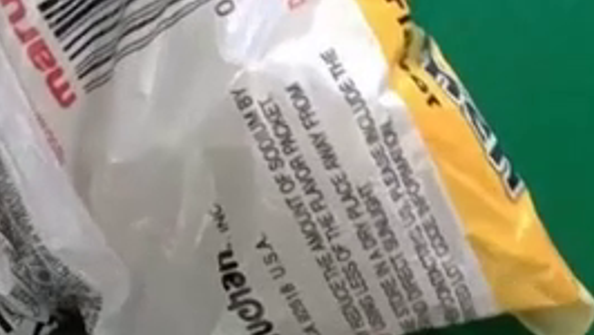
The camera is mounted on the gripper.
> If I drew a straight line from the point at (271, 7) to the point at (367, 190), how long would it be in cm? Number only.
2.2
> Estimate depth: the point at (367, 190). (Unit: cm) Number only.
8.1
> Camera distance of the point at (271, 7) in cm? Number only.
8.1
> Distance of the point at (260, 5) from the lens in cm? Number only.
8.1
> what depth is the point at (132, 313) at
(Unit: cm) Number only.
8.6
> Range to the point at (403, 52) in cm? Number only.
8.6
> In this picture, how far from the camera is the point at (197, 41) in cm? Number only.
8.0
> Distance between the point at (132, 313) and the point at (197, 41) please
(Unit: cm) Number only.
3.3
